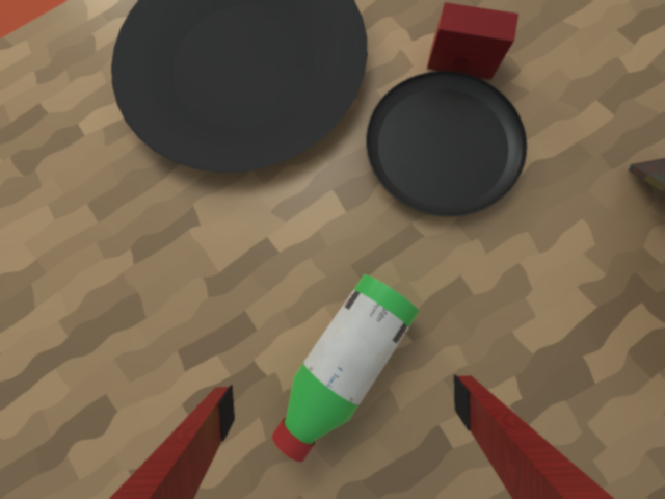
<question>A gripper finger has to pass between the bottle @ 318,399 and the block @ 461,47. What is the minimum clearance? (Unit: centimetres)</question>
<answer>Around 22 cm.</answer>
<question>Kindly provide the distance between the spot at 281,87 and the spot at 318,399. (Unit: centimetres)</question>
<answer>Around 29 cm.</answer>
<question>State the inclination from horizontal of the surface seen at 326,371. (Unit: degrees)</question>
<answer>Around 18 deg.</answer>
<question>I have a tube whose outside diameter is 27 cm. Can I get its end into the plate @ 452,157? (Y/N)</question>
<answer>N.</answer>
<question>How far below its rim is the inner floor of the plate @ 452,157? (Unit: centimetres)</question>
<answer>Around 1 cm.</answer>
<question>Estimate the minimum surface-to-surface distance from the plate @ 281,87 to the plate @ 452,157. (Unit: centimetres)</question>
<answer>Around 2 cm.</answer>
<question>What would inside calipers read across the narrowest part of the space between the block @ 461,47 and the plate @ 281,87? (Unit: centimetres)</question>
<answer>Around 6 cm.</answer>
